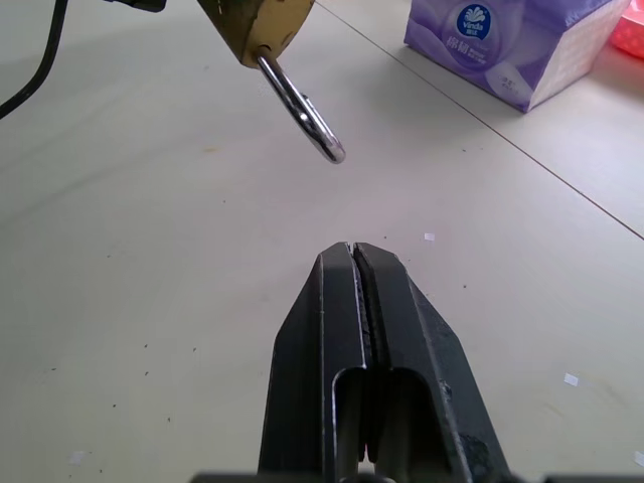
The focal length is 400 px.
closest between pixel (591,377) and pixel (423,63): Pixel (591,377)
closest between pixel (201,161) and pixel (602,87): Pixel (201,161)
closest between pixel (538,157) and pixel (617,386): Pixel (617,386)
